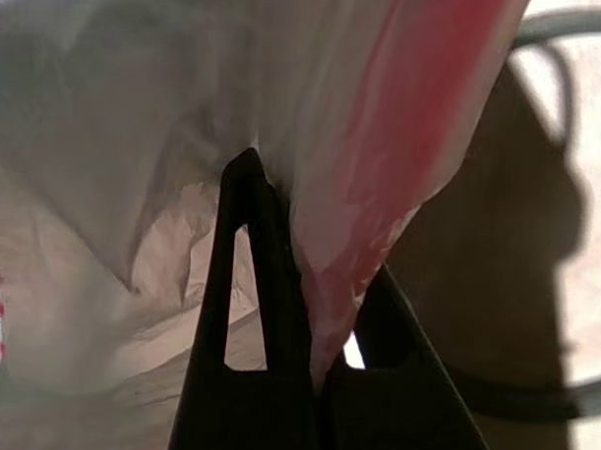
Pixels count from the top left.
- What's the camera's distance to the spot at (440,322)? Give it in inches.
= 16.5
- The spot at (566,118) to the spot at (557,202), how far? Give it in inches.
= 2.0
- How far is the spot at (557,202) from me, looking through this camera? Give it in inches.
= 15.5
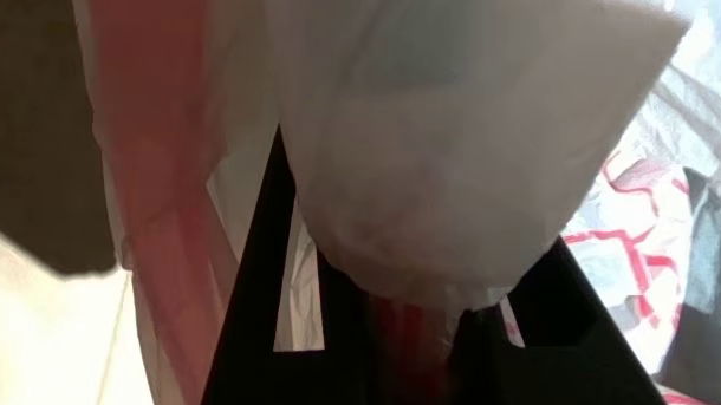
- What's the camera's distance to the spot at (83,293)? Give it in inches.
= 15.4
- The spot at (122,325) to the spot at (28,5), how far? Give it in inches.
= 6.5
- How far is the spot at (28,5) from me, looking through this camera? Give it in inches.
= 13.8
